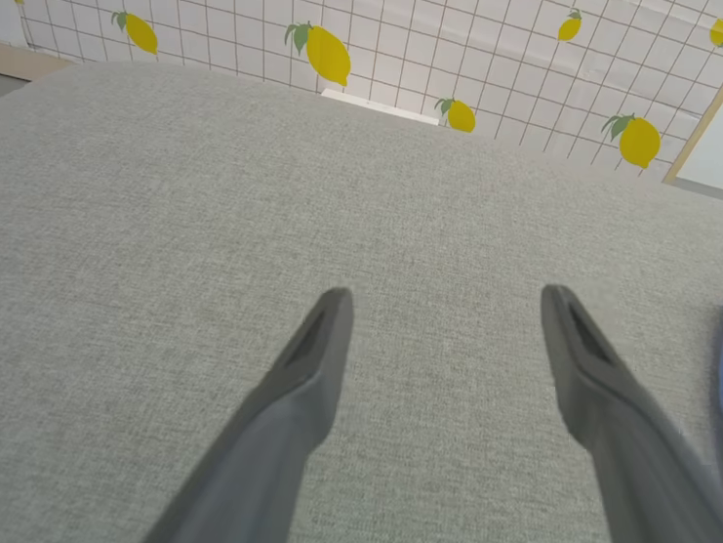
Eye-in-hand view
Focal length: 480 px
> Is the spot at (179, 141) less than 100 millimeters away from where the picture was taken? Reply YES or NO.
NO
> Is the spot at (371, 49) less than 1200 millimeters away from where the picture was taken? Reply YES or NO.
YES
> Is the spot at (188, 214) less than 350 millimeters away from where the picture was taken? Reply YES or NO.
YES
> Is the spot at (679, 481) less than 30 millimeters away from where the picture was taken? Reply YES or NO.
NO
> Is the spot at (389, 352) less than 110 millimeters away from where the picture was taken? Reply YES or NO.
NO
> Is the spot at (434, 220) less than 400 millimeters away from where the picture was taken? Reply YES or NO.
YES
